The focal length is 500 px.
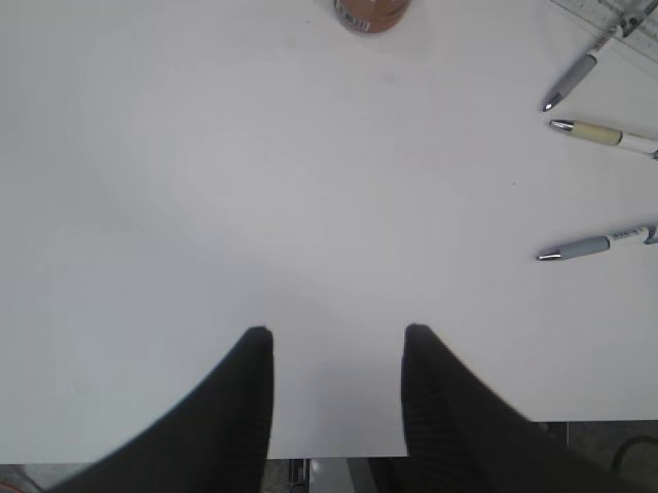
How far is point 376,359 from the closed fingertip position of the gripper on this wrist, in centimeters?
27.4

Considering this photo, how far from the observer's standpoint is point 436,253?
388 millimetres

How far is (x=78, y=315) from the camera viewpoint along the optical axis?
368 millimetres

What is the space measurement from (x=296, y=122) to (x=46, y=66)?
7.20 inches

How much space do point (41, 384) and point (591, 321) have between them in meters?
0.414

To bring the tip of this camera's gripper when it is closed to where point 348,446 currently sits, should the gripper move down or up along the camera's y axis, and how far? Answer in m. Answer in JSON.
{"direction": "down", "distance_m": 0.130}

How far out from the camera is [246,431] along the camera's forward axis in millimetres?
89

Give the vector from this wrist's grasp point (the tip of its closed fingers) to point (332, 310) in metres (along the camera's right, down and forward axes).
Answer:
(0.001, 0.029, 0.261)

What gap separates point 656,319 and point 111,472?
44.4cm

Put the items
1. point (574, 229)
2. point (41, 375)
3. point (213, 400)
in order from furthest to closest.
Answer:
1. point (574, 229)
2. point (41, 375)
3. point (213, 400)

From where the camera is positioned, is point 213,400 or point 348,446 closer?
point 213,400

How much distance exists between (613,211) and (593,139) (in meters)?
0.059

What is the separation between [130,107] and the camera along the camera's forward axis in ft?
1.220

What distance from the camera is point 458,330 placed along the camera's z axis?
0.389m

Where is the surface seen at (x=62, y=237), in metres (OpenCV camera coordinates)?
(-0.192, 0.005, 0.367)

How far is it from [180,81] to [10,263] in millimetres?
178

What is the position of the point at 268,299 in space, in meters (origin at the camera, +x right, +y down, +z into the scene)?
(-0.045, 0.051, 0.378)

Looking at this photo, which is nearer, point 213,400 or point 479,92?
point 213,400

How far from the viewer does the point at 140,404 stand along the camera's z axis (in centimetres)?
37.1

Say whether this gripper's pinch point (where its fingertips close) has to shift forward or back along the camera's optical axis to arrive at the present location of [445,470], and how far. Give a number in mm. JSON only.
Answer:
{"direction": "back", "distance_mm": 36}

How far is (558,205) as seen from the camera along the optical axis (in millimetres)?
397

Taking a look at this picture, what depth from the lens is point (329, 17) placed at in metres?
0.384

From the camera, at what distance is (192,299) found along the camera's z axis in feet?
1.227

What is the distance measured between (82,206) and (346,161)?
0.642 ft

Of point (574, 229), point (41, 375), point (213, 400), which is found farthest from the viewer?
point (574, 229)

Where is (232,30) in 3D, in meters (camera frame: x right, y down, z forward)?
(-0.071, -0.149, 0.378)

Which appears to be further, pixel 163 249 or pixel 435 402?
pixel 163 249
